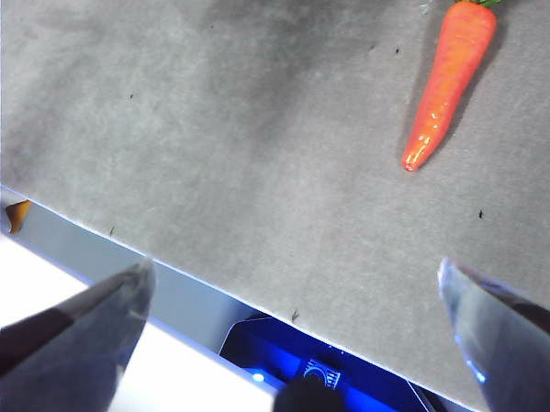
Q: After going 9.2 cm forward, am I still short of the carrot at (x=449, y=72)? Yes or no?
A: yes
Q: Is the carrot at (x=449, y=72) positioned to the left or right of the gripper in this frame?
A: right
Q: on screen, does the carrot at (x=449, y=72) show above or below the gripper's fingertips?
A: above
